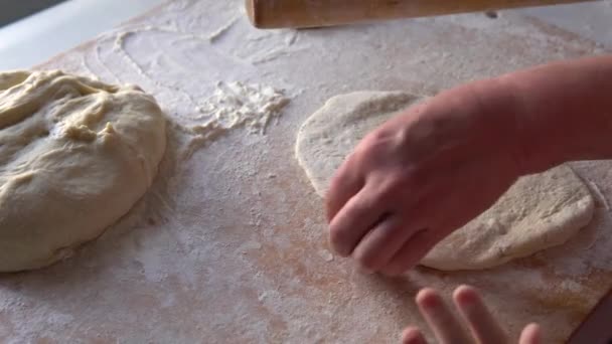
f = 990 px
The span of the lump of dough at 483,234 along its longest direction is 20.0 centimetres.
